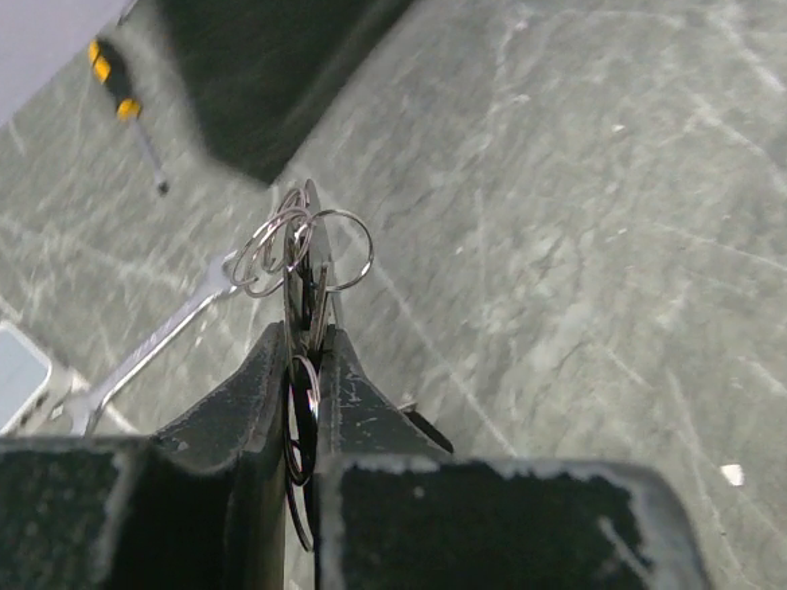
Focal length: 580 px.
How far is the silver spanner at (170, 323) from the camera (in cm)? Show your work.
Real size ≈ 14.3 cm
Edge pixels: (71, 421), (228, 267)
Size in pixels = √((228 − 71)² + (421 − 267)²) = 220 px
Depth = focal length × real size ÷ size in pixels = 580 × 14.3 ÷ 220 = 37.7 cm
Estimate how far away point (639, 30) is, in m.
0.413
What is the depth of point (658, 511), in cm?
3.2
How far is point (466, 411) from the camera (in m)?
0.319
